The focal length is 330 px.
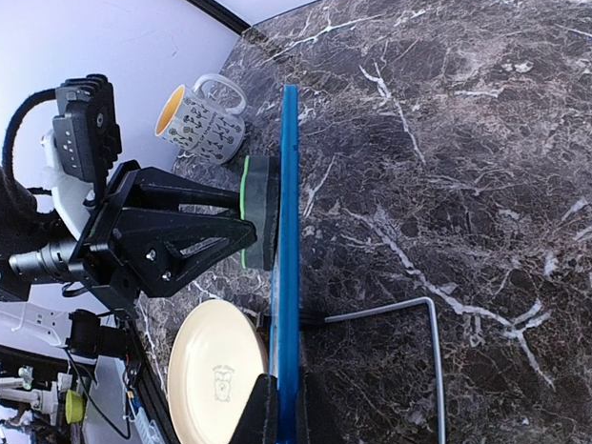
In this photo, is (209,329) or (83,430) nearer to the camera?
(209,329)

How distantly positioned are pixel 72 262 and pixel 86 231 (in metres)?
0.02

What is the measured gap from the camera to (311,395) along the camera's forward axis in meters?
0.08

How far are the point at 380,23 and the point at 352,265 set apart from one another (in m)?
0.30

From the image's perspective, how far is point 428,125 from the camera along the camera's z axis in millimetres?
264

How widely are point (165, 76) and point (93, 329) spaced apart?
0.57 meters

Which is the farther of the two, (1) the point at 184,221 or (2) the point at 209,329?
(2) the point at 209,329

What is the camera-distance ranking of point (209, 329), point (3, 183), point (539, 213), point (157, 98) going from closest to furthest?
point (3, 183), point (539, 213), point (209, 329), point (157, 98)

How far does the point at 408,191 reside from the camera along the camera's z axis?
0.854 ft

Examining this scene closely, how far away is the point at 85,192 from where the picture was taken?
163mm

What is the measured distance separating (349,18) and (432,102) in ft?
0.76

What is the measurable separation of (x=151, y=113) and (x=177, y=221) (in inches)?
24.44

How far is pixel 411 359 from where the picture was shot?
0.696 ft

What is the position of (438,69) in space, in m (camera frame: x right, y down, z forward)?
(0.138, -0.147, 0.271)

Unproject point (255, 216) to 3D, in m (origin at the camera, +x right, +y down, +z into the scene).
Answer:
(-0.022, -0.003, 0.177)

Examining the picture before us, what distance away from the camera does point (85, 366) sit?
71.2 centimetres

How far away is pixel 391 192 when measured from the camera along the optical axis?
27.2cm

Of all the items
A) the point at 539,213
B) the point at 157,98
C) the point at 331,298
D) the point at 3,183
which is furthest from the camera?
the point at 157,98

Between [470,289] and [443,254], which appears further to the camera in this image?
[443,254]

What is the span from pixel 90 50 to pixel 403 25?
2.090ft

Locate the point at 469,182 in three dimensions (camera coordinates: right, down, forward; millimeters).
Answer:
(132, -30, 223)

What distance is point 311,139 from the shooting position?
37.2cm

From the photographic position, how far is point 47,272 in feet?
0.64
